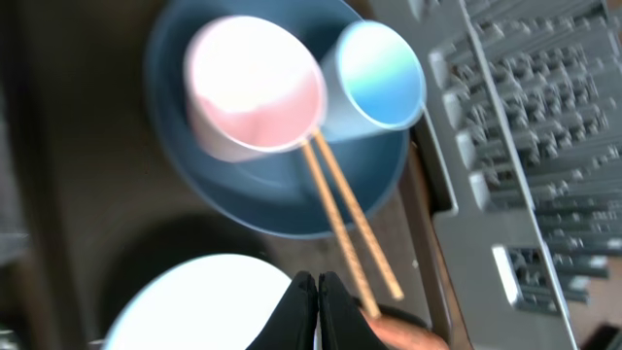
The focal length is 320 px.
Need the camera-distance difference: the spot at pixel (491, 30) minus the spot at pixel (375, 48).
~184 millimetres
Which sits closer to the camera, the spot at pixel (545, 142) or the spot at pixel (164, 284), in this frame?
the spot at pixel (164, 284)
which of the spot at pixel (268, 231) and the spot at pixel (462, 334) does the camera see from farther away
the spot at pixel (462, 334)
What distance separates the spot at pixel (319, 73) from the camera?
~187 millimetres
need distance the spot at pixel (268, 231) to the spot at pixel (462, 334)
~270 millimetres
